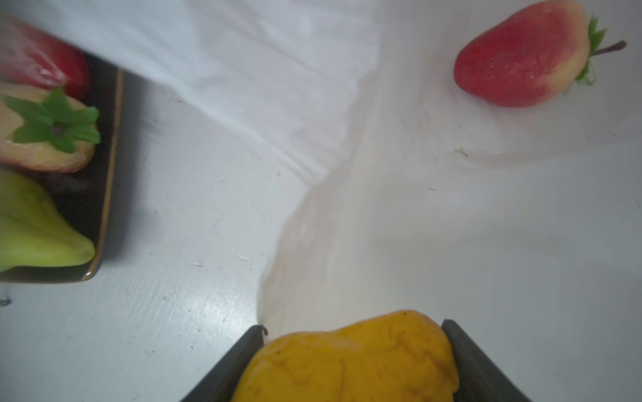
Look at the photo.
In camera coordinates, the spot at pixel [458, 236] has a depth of 169 millimetres.
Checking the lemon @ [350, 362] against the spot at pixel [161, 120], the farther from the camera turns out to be the spot at pixel [161, 120].
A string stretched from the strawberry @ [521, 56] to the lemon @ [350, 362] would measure 190 millimetres.
